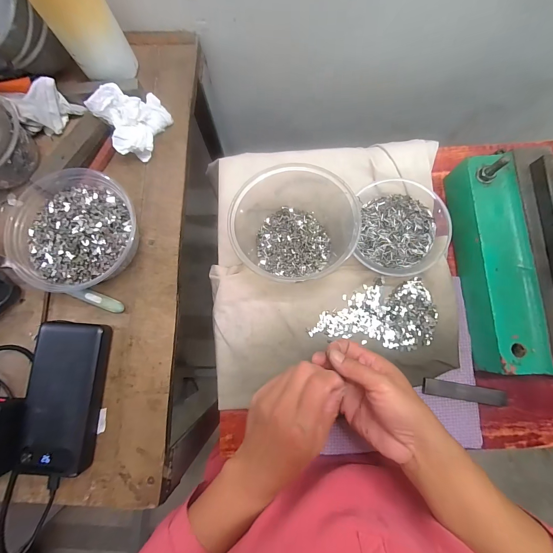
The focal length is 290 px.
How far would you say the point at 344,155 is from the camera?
42.4cm

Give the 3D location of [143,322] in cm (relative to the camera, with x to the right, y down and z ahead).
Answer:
(-16.0, 5.6, 35.1)

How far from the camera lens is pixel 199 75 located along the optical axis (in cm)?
43.4

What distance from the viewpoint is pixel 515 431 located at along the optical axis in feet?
1.159

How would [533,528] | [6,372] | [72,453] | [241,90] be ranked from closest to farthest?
1. [533,528]
2. [72,453]
3. [6,372]
4. [241,90]

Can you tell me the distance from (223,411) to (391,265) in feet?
0.901

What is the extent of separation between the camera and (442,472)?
25.4cm

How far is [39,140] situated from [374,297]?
0.495 metres

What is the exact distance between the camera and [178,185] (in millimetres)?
384

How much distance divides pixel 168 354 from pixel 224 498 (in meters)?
0.157

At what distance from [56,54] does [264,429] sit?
1.821 feet

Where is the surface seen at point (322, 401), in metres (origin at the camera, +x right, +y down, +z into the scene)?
(0.037, 0.102, 0.240)

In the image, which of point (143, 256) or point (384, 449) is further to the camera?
point (143, 256)

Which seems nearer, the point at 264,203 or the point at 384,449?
the point at 384,449

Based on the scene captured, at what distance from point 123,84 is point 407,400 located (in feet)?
1.633

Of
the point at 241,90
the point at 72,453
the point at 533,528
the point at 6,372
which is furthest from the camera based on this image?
the point at 241,90

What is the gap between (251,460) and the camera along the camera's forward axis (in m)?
0.260

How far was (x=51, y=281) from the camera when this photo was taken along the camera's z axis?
12.32 inches

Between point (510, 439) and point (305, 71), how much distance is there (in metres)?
0.653

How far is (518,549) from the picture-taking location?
237 millimetres

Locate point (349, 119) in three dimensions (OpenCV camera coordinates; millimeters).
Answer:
(155, -331, 619)

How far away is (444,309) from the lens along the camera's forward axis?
1.193ft

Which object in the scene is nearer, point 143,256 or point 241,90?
point 143,256
